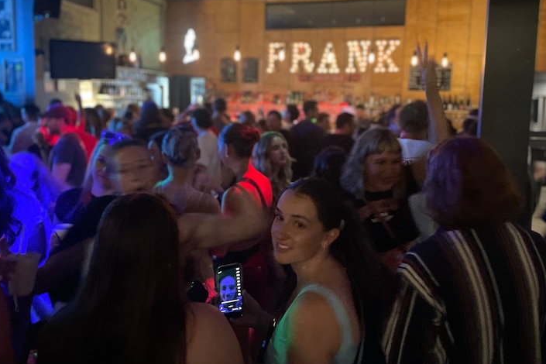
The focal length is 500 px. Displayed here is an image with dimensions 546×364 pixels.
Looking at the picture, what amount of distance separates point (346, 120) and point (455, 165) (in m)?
4.46

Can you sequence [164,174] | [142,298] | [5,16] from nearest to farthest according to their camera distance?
[142,298] → [164,174] → [5,16]

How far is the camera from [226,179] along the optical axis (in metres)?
3.89

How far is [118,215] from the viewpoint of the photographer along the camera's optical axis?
1.23 m

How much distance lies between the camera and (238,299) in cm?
165

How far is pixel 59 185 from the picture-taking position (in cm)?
378

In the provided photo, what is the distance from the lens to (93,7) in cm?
983

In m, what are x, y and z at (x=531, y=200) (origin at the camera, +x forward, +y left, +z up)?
(3.45, -1.77, -0.13)

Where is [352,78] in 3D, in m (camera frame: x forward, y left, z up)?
(11.26, -1.77, 2.30)

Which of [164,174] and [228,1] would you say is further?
[228,1]

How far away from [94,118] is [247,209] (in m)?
4.43

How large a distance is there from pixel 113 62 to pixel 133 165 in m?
7.12

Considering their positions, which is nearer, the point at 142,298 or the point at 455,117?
the point at 142,298

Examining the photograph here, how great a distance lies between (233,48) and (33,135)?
741 centimetres

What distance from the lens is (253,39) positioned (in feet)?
39.0

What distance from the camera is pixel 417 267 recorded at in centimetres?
139

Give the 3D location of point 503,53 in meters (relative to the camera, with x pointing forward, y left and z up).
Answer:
(2.65, -1.21, 0.67)

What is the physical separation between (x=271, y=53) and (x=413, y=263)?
35.6 ft

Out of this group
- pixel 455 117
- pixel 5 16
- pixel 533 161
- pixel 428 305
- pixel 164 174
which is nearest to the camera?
pixel 428 305

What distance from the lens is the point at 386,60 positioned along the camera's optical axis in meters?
11.0

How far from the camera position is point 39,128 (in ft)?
17.4

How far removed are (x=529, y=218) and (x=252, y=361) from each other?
73.4 inches

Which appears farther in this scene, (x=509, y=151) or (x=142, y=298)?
(x=509, y=151)
